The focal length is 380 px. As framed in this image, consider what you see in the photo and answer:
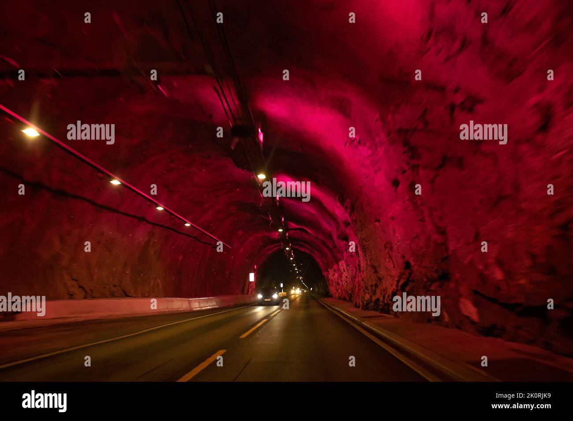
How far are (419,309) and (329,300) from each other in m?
26.7

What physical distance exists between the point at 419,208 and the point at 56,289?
14.0 m

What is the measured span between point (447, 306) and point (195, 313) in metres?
14.9

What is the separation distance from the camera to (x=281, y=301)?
43438 mm

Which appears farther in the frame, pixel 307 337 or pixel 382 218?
pixel 382 218

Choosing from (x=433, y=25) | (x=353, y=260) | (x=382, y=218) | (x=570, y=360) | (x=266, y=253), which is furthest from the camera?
(x=266, y=253)

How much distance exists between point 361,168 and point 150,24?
27.8 ft

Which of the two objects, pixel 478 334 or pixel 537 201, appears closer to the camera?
pixel 537 201

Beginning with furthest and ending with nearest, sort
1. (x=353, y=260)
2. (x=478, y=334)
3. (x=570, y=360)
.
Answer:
(x=353, y=260) → (x=478, y=334) → (x=570, y=360)

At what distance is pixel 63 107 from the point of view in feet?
36.9

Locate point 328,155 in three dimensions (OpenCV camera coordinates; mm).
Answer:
(1696, -2234, 15352)

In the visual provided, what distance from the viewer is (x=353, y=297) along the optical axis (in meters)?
29.0

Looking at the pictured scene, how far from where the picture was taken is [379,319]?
583 inches

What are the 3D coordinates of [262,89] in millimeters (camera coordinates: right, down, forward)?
(-709, -3583, 11125)

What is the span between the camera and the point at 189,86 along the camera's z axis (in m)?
11.4

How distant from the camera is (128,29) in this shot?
8.78 m

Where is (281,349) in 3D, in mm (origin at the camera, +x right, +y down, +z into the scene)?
(-112, 3084, 8336)

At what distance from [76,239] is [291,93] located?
419 inches

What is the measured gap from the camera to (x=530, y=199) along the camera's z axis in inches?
269

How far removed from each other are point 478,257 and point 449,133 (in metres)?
3.01

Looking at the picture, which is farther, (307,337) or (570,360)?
(307,337)

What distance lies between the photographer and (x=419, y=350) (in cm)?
746

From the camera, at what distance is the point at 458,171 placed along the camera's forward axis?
909cm
